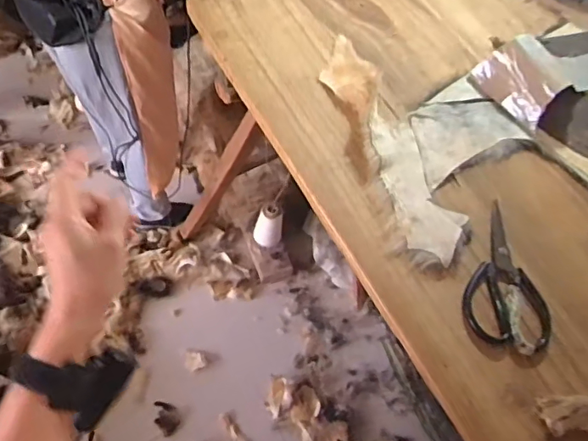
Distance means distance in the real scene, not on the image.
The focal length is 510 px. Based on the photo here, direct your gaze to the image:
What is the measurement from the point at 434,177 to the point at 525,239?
15.7 cm

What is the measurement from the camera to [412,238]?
0.70m

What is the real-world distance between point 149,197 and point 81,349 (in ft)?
3.72

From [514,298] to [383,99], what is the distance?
0.37 metres

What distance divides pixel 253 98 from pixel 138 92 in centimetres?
50.9

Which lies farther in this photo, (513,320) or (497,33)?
(497,33)

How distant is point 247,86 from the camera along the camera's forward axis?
0.81 metres

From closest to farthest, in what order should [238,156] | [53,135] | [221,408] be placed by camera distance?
[238,156], [221,408], [53,135]

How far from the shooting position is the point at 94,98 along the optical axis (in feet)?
3.99

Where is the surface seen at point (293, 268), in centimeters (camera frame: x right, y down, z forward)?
(-0.5, 16.5, 176.7)

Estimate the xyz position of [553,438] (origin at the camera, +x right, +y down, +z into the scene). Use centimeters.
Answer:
(28.8, 24.2, 58.5)

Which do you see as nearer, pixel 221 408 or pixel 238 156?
pixel 238 156

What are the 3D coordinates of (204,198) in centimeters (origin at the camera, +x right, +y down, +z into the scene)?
(-26.6, -6.4, 152.0)

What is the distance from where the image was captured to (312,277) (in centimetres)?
175.7

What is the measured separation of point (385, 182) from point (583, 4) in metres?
0.68

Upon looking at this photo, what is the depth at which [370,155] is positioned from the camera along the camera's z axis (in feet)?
2.49

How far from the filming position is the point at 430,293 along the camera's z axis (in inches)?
26.52

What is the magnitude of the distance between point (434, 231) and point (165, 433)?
105.4 cm

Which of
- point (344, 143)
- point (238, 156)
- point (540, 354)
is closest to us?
point (540, 354)

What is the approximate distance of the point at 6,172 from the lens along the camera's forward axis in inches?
70.93

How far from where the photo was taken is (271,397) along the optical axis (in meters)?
1.52

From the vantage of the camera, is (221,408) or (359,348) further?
(359,348)

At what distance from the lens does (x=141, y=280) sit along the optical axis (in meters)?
1.63
